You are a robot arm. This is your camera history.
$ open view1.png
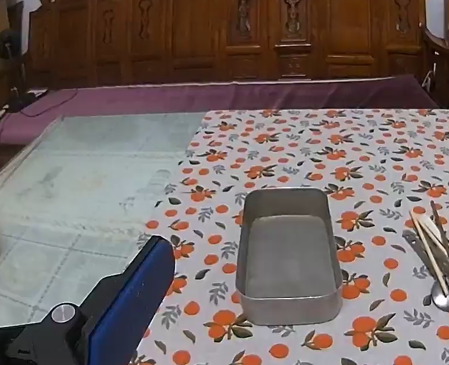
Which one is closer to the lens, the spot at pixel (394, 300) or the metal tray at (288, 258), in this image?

The spot at pixel (394, 300).

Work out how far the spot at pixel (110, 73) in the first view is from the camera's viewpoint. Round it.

About 168 cm.

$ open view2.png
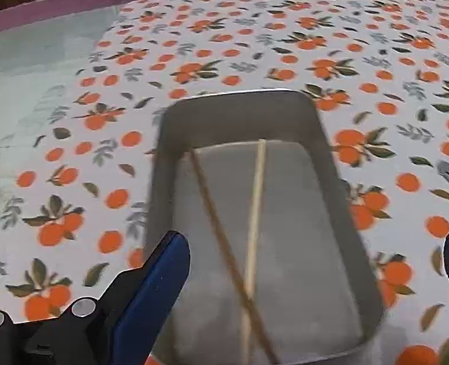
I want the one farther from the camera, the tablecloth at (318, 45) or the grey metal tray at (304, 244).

The tablecloth.

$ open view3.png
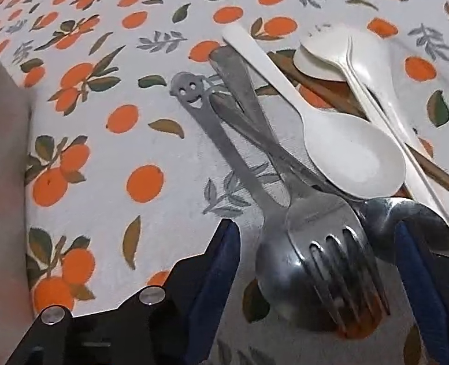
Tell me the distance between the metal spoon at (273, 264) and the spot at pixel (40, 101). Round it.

About 21 cm.

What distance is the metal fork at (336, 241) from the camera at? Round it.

About 12 cm.

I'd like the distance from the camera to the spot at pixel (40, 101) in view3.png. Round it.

About 23 cm.

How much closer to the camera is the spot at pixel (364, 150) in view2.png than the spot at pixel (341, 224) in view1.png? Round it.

23 cm.

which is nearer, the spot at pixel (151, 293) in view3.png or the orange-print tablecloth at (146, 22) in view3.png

The spot at pixel (151, 293) in view3.png.

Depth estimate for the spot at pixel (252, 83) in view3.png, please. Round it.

About 19 cm.

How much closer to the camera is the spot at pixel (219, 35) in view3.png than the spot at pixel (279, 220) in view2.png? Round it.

4 cm.

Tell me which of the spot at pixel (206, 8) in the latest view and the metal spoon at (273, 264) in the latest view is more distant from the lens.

The spot at pixel (206, 8) in the latest view.

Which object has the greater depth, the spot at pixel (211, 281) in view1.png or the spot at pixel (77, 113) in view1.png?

The spot at pixel (77, 113) in view1.png.

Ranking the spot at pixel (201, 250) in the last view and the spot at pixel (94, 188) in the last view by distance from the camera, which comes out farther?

The spot at pixel (94, 188) in the last view.

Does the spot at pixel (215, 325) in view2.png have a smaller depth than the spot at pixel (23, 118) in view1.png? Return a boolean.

True

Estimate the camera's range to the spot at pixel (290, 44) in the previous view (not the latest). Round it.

About 44 cm.

